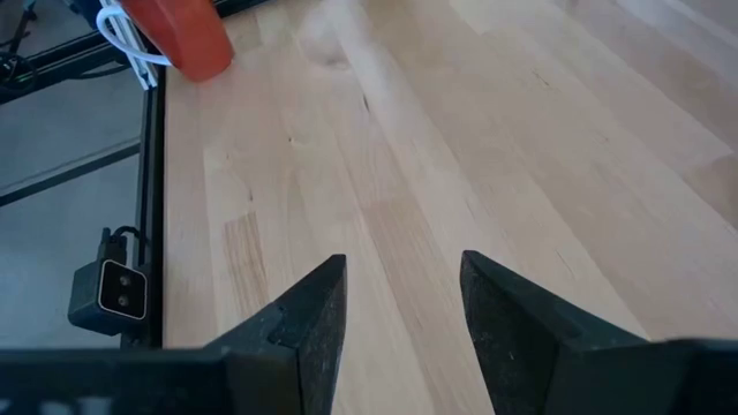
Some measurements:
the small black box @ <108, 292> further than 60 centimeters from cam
No.
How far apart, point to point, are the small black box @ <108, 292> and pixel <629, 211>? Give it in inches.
15.6 inches.
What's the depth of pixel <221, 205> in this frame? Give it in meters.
0.369 meters.
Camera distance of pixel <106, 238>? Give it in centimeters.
32.1 centimeters.
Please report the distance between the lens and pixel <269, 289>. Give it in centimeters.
30.8 centimeters.
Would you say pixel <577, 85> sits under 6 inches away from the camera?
No.
